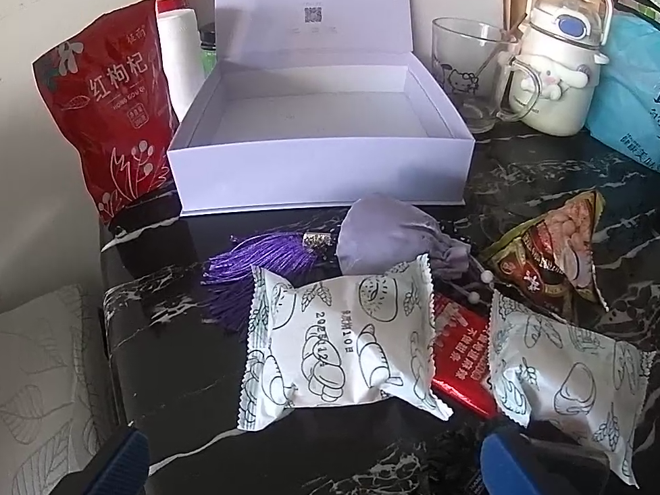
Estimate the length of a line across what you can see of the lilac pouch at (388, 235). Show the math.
True span ~ 7.1 cm
Edge pixels: (338, 234), (456, 238)
Span in pixels = sqrt((456 - 338)**2 + (238 - 234)**2) = 118 px
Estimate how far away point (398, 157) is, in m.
0.278
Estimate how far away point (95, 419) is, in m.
0.521
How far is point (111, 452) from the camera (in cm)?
9.0
